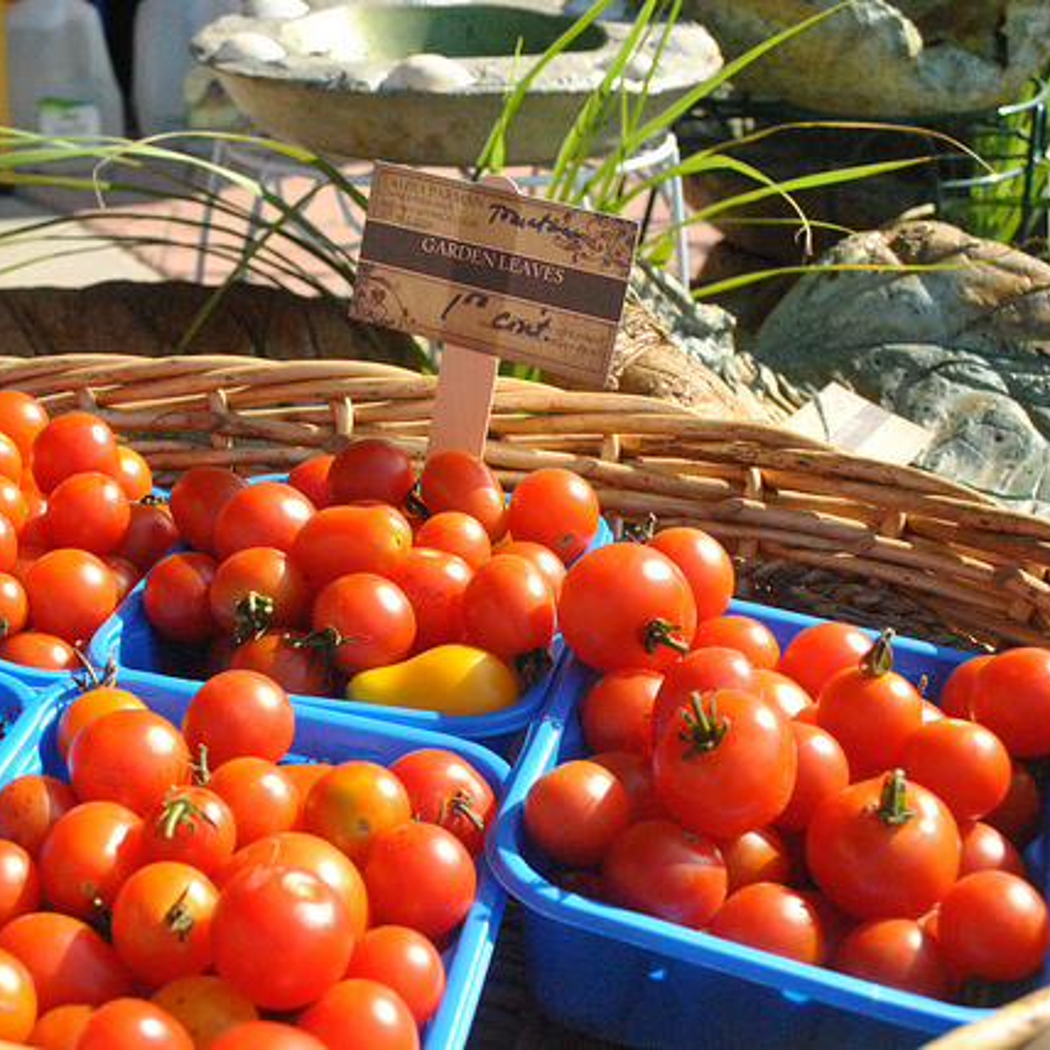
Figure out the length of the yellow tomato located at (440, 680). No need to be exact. 45 millimeters
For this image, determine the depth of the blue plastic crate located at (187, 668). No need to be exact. 547 millimeters
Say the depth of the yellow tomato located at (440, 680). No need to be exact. 482 millimeters
